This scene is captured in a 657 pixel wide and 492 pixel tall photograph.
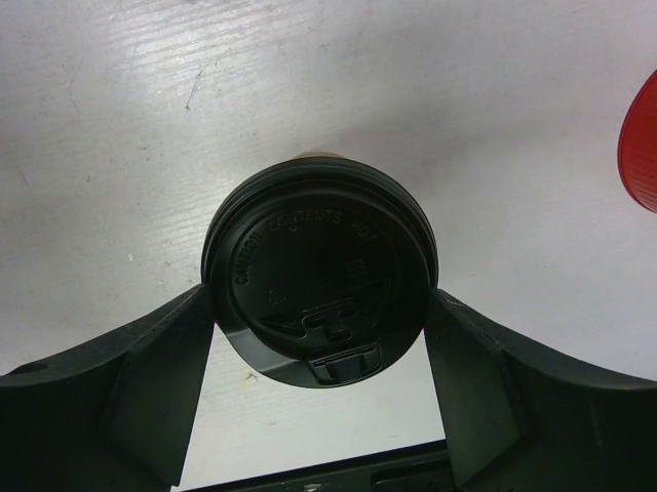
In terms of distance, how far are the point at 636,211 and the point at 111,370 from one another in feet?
0.947

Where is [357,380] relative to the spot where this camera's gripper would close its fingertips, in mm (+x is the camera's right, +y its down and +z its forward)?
(15, 33, 3)

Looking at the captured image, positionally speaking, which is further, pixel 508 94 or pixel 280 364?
pixel 508 94

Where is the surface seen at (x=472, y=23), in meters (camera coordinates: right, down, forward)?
(0.072, -0.109, 0.197)

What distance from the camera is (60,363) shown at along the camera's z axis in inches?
3.03

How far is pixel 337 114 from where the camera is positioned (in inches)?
8.40

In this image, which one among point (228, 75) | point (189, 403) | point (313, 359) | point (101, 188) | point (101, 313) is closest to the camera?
point (189, 403)

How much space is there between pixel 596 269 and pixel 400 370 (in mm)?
147

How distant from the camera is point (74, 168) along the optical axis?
8.68 inches

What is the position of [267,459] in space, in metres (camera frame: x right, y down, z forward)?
(-0.048, 0.177, 0.329)

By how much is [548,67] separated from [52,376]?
0.793 feet

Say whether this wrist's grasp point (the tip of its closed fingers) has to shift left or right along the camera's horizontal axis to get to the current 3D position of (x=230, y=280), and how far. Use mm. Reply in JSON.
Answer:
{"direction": "left", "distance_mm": 30}

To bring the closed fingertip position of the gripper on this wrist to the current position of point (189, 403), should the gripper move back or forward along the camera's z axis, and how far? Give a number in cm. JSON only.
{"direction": "back", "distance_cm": 3.0}

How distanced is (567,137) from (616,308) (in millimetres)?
133

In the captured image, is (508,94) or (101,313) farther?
(101,313)

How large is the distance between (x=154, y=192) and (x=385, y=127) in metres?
0.134

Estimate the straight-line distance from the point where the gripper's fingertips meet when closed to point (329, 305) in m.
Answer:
0.011

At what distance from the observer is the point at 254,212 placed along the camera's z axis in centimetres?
12.9

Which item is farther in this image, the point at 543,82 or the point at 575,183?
the point at 575,183

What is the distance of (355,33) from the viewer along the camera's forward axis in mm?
197

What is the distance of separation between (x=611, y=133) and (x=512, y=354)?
0.202 meters

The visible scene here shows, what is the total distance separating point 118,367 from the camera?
7.8 centimetres

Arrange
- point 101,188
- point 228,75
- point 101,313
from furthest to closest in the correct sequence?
point 101,313
point 101,188
point 228,75

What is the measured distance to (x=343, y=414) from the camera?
310mm

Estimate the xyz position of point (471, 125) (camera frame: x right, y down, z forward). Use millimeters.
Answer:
(79, -65, 218)

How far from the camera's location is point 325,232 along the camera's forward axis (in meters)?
0.131

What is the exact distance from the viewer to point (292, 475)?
1.111 feet
